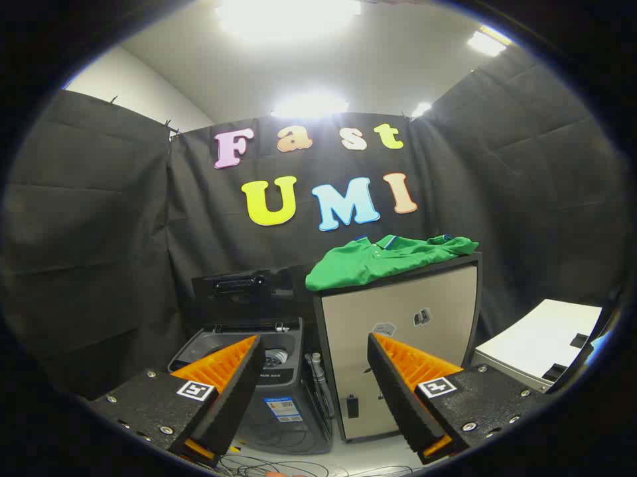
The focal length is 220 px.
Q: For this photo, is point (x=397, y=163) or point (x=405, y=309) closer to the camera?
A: Point (x=405, y=309)
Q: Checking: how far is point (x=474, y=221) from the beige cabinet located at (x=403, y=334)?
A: 94.5 centimeters
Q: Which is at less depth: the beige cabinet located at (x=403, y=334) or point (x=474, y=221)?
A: The beige cabinet located at (x=403, y=334)
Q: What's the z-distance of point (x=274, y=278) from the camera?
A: 67.6 centimeters
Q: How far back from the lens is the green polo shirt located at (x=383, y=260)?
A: 46.0 centimeters
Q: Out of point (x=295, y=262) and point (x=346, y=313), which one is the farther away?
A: Point (x=295, y=262)
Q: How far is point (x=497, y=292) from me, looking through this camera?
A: 80.8 centimeters
